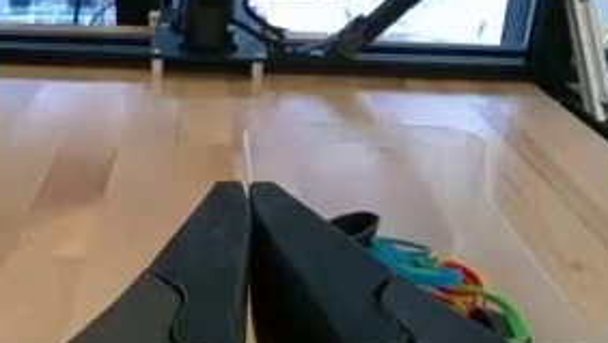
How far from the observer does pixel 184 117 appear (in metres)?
0.627

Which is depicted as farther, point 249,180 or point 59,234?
point 249,180

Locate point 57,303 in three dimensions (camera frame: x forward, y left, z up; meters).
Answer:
(0.374, 0.135, -0.073)

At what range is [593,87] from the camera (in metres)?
0.725

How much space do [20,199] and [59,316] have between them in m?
0.132

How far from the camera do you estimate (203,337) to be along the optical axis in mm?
62

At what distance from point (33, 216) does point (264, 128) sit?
23.8 cm

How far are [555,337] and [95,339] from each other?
0.382m

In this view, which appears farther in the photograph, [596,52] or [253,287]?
[596,52]

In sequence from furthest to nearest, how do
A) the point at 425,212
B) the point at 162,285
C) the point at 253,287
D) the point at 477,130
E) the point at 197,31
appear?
1. the point at 197,31
2. the point at 477,130
3. the point at 425,212
4. the point at 253,287
5. the point at 162,285

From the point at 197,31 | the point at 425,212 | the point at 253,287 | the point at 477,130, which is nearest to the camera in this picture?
the point at 253,287

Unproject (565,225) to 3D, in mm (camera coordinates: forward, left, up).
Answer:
(520, -172, -34)

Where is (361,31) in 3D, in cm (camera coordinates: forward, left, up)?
(76.5, -5.9, 15.1)

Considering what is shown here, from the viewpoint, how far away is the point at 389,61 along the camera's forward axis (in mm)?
777

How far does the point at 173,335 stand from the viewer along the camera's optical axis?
0.203 ft

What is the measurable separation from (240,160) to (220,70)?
0.213 meters

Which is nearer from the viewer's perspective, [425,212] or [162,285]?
[162,285]

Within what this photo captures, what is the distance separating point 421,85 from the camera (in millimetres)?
767

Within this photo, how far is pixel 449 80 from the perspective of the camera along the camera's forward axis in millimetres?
790

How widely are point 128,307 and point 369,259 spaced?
2.8 cm

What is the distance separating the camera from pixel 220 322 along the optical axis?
65mm

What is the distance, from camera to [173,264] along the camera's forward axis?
7.7cm

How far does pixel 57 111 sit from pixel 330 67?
0.989 ft
